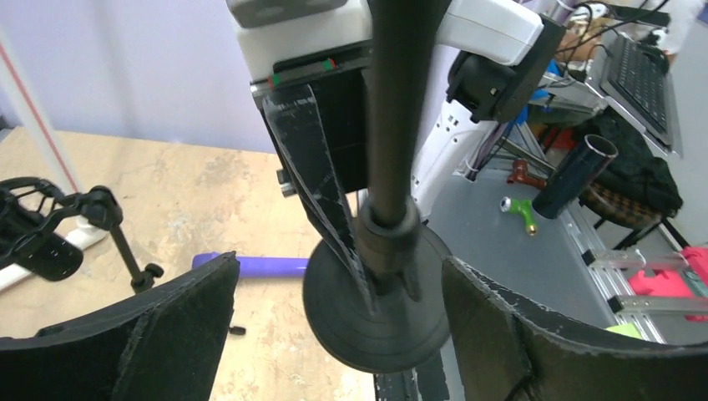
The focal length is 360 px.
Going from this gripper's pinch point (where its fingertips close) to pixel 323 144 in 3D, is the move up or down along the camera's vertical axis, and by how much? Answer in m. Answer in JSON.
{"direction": "up", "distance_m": 0.051}

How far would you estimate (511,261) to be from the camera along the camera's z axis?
0.755 meters

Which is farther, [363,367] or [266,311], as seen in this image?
[266,311]

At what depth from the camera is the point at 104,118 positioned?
0.764 meters

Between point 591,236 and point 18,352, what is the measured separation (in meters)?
1.014

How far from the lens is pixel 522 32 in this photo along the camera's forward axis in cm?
36.3

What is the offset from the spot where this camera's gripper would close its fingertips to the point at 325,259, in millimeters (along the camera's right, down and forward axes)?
(-16, 14, 98)

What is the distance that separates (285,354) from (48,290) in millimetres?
366

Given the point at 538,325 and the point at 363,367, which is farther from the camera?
the point at 363,367

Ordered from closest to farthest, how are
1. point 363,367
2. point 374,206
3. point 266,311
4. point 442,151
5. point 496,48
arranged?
point 374,206 → point 363,367 → point 496,48 → point 442,151 → point 266,311

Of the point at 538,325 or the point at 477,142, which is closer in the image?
the point at 538,325

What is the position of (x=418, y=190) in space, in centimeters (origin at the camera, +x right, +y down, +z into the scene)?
(8.8, -2.0, 53.6)

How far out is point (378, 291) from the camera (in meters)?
0.206

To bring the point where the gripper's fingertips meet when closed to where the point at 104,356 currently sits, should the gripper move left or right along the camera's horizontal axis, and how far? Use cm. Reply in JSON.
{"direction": "left", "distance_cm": 4.2}

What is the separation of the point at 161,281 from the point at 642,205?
1.435 m

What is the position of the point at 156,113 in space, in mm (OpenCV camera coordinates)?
(-437, -194, 766)

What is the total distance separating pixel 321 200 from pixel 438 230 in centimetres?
62.5

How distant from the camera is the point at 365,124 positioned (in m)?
0.184

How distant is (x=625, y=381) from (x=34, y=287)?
2.341ft

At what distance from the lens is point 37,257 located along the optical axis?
0.314 meters

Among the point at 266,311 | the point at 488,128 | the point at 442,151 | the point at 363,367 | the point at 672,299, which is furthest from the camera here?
the point at 672,299

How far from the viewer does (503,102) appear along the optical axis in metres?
0.427

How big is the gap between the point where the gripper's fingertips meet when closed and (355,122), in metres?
0.073

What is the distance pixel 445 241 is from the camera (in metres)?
0.755

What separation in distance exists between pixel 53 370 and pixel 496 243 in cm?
80.4

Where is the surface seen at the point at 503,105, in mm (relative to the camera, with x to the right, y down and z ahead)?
(172, -117, 429)

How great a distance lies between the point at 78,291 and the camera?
537 millimetres
